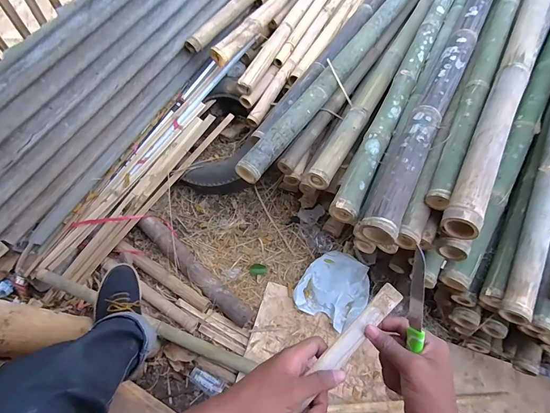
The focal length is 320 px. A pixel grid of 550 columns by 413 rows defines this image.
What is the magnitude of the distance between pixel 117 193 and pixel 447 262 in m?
1.291

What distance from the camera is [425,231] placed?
87.7 centimetres

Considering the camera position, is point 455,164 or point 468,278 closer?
point 455,164

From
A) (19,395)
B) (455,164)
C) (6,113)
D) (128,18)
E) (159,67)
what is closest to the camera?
(19,395)

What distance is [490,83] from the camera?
98.8cm

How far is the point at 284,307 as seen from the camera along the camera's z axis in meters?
1.301

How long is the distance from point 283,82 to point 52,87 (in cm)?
87.9

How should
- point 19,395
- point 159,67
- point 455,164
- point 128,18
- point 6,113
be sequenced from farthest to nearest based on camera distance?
point 159,67 > point 128,18 > point 6,113 > point 455,164 > point 19,395

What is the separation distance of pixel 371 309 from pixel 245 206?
1.123m

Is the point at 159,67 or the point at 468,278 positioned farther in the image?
the point at 159,67

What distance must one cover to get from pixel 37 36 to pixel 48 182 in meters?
0.494

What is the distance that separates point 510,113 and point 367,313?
2.647 ft

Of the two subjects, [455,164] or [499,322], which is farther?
[499,322]

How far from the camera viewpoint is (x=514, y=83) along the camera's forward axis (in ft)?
3.001

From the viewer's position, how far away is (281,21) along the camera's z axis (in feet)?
5.099

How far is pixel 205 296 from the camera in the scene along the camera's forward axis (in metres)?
1.267

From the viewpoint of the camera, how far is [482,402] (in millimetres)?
1246

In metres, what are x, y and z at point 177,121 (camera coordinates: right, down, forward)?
(-0.438, -0.382, 1.444)

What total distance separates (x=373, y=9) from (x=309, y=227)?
1062mm

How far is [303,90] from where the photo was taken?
1248 millimetres

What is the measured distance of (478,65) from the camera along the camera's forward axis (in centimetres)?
104.6

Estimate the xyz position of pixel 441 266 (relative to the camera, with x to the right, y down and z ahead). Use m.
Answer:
(0.554, 0.200, 1.072)

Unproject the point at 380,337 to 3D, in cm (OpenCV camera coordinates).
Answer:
(11.3, 14.0, 34.5)
